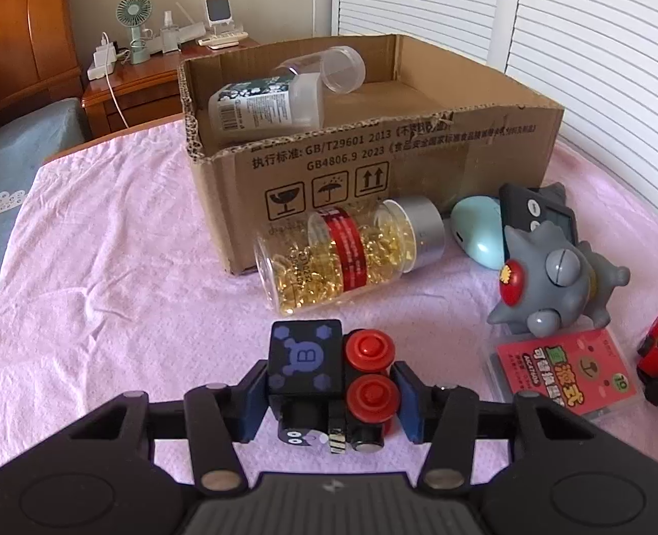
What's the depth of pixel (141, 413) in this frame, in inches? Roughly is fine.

3

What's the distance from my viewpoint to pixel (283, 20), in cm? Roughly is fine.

110

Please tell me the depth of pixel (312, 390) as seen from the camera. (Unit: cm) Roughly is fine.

13

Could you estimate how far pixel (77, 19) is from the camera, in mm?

757

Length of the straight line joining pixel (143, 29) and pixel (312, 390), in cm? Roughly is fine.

109

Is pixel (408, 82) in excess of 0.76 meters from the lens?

no

